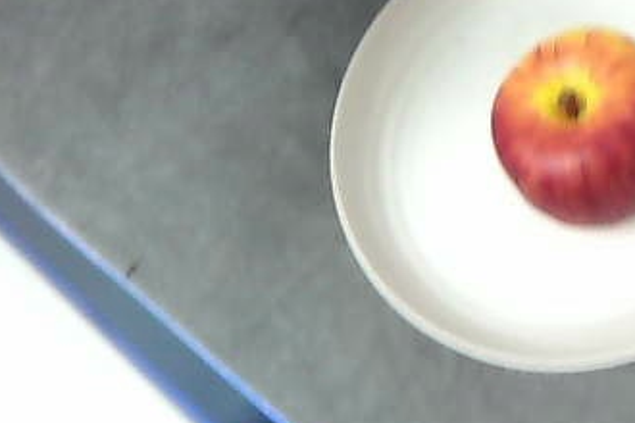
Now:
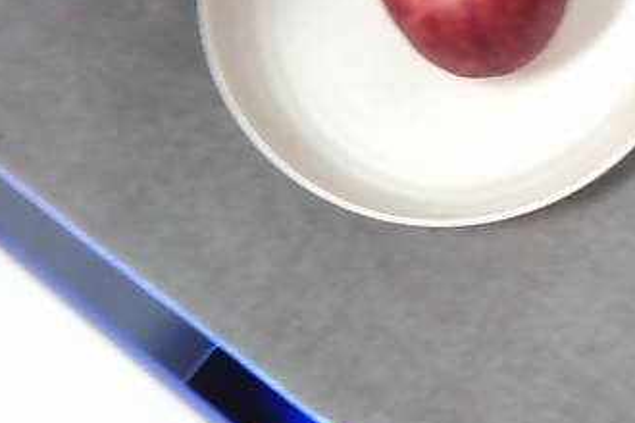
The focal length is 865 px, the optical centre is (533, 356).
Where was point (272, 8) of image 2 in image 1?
[397, 156]
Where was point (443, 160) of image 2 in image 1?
[550, 302]
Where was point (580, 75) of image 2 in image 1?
out of view
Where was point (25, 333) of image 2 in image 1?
out of view
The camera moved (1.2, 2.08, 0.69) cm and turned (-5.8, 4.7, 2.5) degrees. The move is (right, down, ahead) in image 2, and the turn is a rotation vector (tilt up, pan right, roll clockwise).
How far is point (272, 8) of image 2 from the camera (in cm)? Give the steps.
Same point in image 1: (397, 156)
Lens distortion: small
Without the rotation = (397, 156) rotated by (5.8, -4.7, -2.5) degrees = (307, 65)
Disparity in y = 65 − 8 = 57 px
Pixels from centre = 65 − 356 = -291 px
Depth = (focal length × move down − pixels from centre × move ahead) ÷ disparity = (865 × 2.08 − (-291) × 0.69) ÷ 57 = (1799.2 − (-200.79)) ÷ 57 = 1999.99 ÷ 57 = 35.1 cm
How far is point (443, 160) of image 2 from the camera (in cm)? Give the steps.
Same point in image 1: (550, 302)
Lens distortion: small
Without the rotation = (550, 302) rotated by (5.8, -4.7, -2.5) degrees = (474, 214)
Disparity in y = 214 − 160 = 54 px
Pixels from centre = 214 − 356 = -142 px
Depth = (focal length × move down − pixels from centre × move ahead) ÷ disparity = (865 × 2.08 − (-142) × 0.69) ÷ 54 = (1799.2 − (-97.98)) ÷ 54 = 1897.18 ÷ 54 = 35.1 cm
